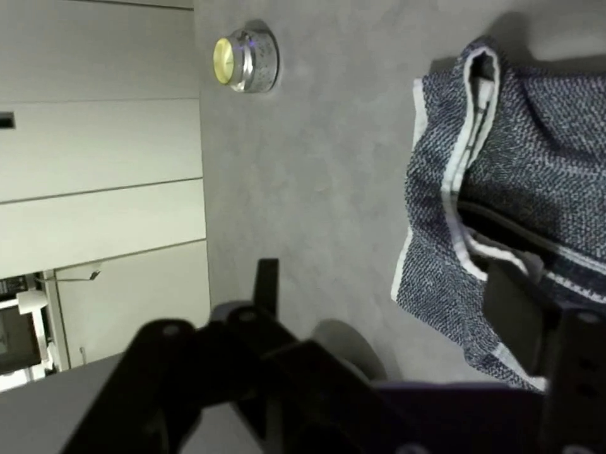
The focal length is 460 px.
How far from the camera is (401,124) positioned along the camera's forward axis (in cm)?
45.7

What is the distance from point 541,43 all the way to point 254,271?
52.8 centimetres

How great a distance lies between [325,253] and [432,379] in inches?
7.82

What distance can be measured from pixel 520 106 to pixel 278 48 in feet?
1.191

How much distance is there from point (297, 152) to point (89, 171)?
1.529 metres

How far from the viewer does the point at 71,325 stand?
6.802 feet

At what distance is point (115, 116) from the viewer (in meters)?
1.887

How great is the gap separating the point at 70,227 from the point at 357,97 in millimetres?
1711

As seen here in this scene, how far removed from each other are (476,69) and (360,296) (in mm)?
290

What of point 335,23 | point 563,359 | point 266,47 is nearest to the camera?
point 563,359

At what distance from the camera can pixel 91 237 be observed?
6.346 ft

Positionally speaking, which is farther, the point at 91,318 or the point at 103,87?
the point at 91,318

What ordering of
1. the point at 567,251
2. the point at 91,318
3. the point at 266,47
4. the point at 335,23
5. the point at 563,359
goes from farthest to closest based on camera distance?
the point at 91,318 > the point at 266,47 > the point at 335,23 > the point at 567,251 > the point at 563,359

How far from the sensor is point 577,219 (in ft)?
1.052

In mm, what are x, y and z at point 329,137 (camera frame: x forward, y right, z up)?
(548, 32, 106)

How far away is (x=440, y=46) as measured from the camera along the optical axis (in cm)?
40.8

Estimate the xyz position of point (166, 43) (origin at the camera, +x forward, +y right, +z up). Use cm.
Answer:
(196.1, -57.5, 77.6)

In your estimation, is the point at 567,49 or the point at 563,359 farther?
the point at 567,49

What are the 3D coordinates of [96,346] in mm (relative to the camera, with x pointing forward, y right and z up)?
(2163, -969, -561)

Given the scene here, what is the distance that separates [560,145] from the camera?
0.323 m

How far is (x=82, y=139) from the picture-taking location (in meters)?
1.829

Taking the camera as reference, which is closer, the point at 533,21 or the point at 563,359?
the point at 563,359

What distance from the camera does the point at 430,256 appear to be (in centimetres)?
42.1
